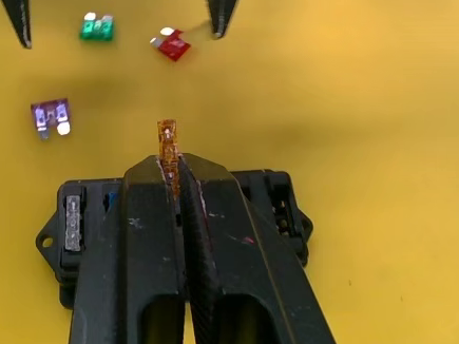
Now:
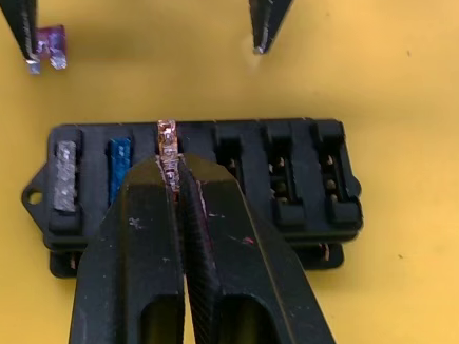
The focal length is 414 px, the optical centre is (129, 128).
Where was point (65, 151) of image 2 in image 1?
[72, 203]
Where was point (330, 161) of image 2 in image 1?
[283, 205]
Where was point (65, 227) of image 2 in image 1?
[74, 263]
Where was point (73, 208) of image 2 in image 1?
[79, 248]
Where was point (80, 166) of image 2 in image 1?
[84, 215]
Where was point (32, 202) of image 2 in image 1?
[44, 245]
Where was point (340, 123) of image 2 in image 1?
[287, 174]
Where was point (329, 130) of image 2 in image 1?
[278, 180]
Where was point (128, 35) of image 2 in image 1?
[120, 104]
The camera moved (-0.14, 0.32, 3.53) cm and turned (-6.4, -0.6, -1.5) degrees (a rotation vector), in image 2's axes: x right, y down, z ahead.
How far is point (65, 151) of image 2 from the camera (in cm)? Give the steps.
Match in image 1: (72, 203)
Lens distortion: small
Corrected for the turn = (72, 203) rotated by (6.4, 0.6, 1.5) degrees = (76, 154)
Disparity in x = 76 - 65 = 11 px
Pixels from centre = 76 - 129 = -53 px
Depth = (focal length * move right - pixels from centre * move ahead) / disparity = (414 * (-0.14) - (-53) * 3.53) / 11 = (-57.96 - (-187.09)) / 11 = 129.13 / 11 = 11.7 cm
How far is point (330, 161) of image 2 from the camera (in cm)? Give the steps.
Match in image 1: (283, 205)
Lens distortion: small
Corrected for the turn = (283, 205) rotated by (6.4, 0.6, 1.5) degrees = (284, 162)
Disparity in x = 284 - 330 = -46 px
Pixels from centre = 284 - 129 = 155 px
Depth = (focal length * move right - pixels from centre * move ahead) / disparity = (414 * (-0.14) - 155 * 3.53) / (-46) = (-57.96 - 547.15) / (-46) = -605.11 / (-46) = 13.2 cm
